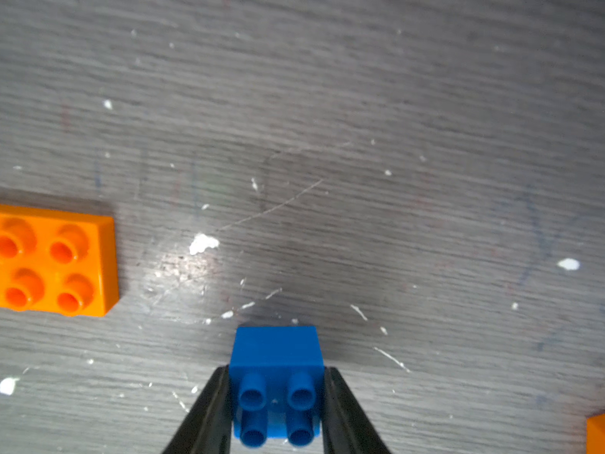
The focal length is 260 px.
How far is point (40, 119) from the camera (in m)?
0.079
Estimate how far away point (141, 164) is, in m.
0.082
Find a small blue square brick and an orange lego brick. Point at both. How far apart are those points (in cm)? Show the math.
Small blue square brick: at (276, 368), depth ≈ 8.5 cm
Orange lego brick: at (17, 258), depth ≈ 8.0 cm
Gap in the image plane ≈ 8.7 cm
Depth gap = 8.5 − 8.0 = 0.5 cm
Distance = √(gap in the image plane² + depth gap²) = √(8.7² + 0.5²) = 8.7 cm
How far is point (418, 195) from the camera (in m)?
0.085
